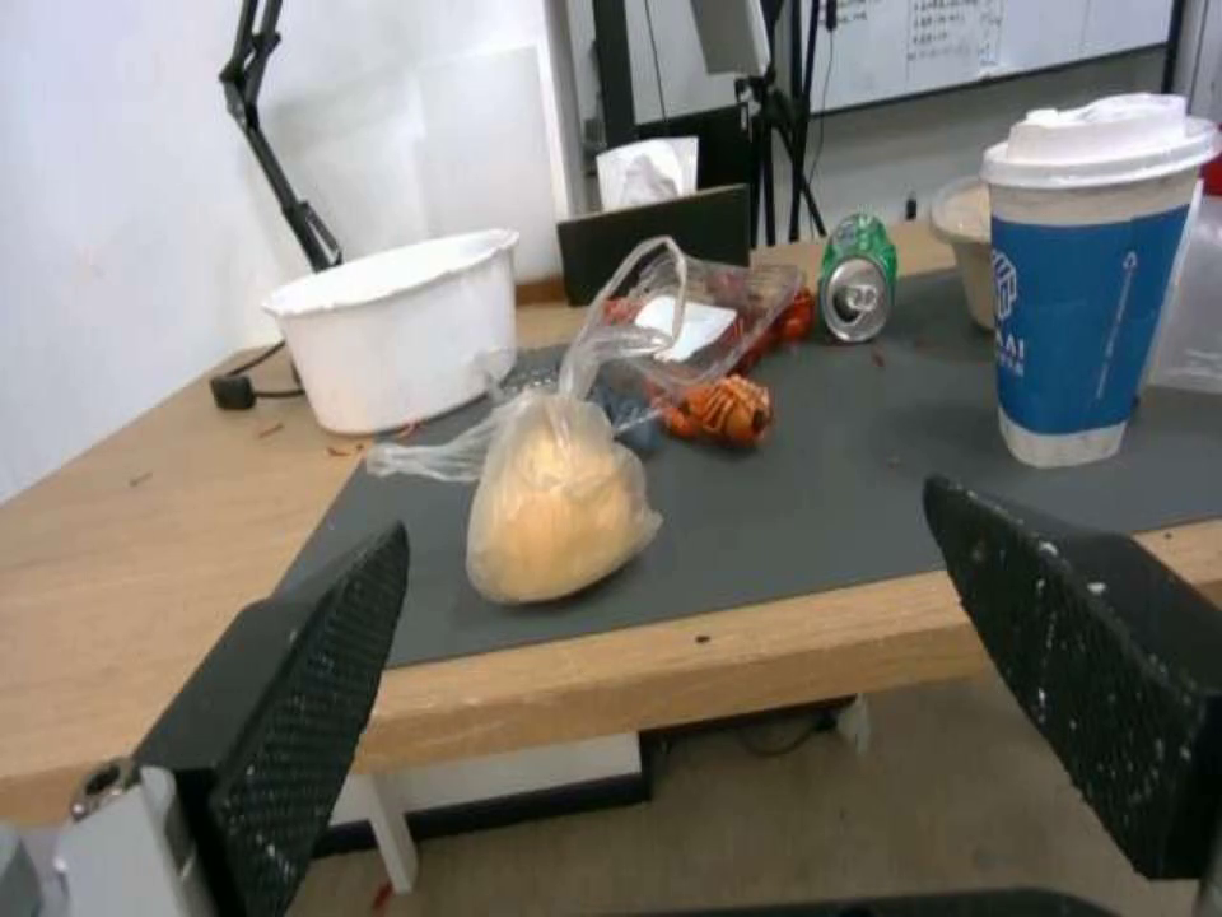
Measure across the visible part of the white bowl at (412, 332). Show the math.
Real span ≈ 18.5 cm
Edge pixels: (296, 368), (514, 301)
Span in the image = √((514 - 296)² + (368 - 301)²) = 228 px
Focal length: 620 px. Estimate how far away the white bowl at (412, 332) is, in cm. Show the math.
Distance = focal length · real span / span in the image = 620 · 18.5 / 228 = 50.3 cm
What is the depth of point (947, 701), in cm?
128.1
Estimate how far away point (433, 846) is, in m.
1.21
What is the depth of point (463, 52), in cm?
77.8
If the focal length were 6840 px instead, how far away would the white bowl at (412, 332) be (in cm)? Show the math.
Distance = focal length · real span / span in the image = 6840 · 18.5 / 228 = 555.0 cm
